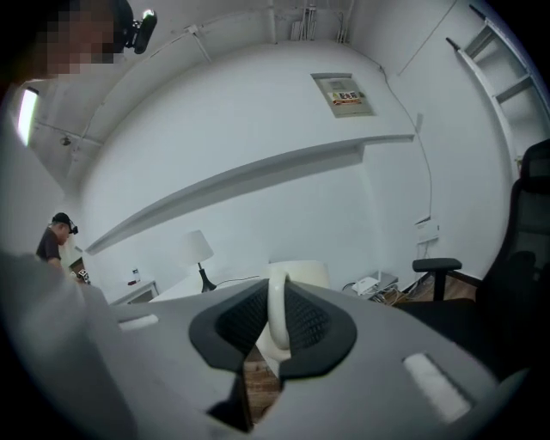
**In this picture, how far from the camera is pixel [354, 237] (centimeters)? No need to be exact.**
Close to 94 centimeters.

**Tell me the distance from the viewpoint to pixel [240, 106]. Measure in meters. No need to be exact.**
Estimated at 0.81 meters.

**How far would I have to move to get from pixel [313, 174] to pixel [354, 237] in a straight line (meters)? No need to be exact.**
My estimate is 0.60 meters.

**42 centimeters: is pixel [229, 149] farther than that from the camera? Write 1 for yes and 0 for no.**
1

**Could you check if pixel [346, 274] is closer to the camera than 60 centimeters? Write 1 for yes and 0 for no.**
0

